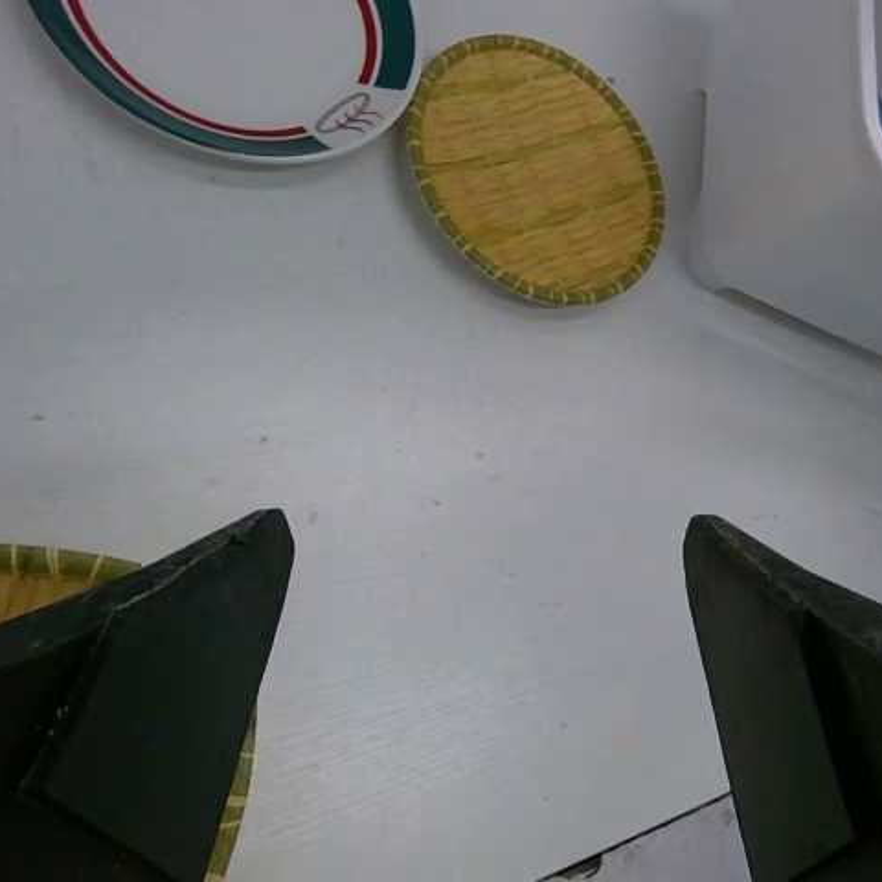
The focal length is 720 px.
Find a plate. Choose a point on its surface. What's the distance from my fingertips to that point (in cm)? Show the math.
Where the fingertips would meet: at (483, 529), depth: about 14.9 cm
Plate: at (276, 81), depth: about 39.2 cm
Ahead = object depth - fingertip depth = 39.2 - 14.9 = 24.3 cm
Right of the fingertips: about -12.2 cm
Down from the fingertips: about -21.7 cm
Distance = sqrt(ahead^2 + right^2 + down^2) = sqrt(24.3^2 + (-12.2)^2 + (-21.7)^2) = 34.8 cm
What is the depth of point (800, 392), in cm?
53.3
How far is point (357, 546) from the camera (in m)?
0.36
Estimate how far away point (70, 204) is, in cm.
33.2
